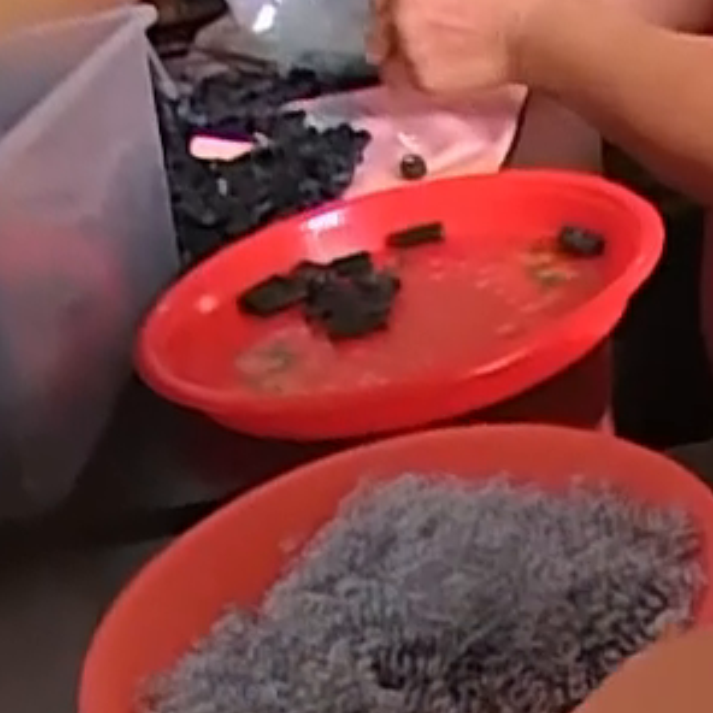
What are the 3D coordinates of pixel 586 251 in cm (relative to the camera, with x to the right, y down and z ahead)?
(11.2, -5.1, 70.3)

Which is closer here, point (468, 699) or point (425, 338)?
point (468, 699)

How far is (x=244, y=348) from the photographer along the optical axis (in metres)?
0.713

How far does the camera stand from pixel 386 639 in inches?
15.78

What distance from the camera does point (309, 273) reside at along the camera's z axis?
2.521 ft

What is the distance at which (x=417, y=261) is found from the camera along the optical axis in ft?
2.446

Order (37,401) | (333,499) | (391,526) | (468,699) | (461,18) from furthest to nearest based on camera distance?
(461,18), (37,401), (333,499), (391,526), (468,699)

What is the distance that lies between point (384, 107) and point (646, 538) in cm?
66.1

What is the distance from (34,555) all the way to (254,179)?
356mm

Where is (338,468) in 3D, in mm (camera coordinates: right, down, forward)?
(-6, 39, 506)

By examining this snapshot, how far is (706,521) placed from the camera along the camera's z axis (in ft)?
1.394

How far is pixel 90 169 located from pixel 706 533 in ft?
1.713

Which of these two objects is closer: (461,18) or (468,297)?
(468,297)

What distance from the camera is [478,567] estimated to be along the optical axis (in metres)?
0.403

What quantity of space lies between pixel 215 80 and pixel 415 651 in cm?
88.9

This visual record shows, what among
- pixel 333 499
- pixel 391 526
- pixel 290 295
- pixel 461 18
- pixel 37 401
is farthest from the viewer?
pixel 461 18

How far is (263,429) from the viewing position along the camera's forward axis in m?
0.615

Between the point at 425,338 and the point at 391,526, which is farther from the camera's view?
the point at 425,338

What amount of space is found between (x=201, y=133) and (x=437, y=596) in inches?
27.56

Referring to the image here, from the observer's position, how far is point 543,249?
714mm

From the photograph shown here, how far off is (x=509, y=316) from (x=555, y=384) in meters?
0.071

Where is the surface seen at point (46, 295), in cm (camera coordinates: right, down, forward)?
(-15.7, -3.0, 76.1)

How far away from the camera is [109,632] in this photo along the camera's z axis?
454mm
